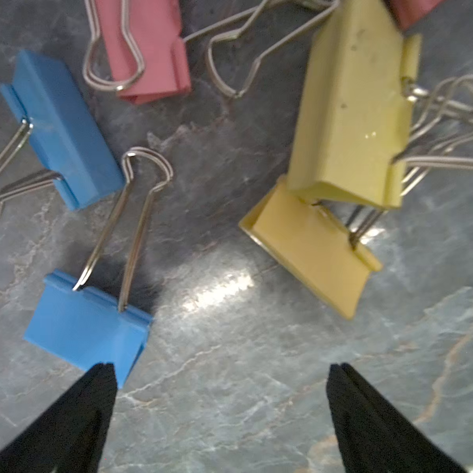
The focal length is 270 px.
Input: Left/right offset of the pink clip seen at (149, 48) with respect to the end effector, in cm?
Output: left 2.3
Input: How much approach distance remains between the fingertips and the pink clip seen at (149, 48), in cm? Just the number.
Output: 3.8
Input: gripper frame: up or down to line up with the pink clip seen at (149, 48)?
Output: up
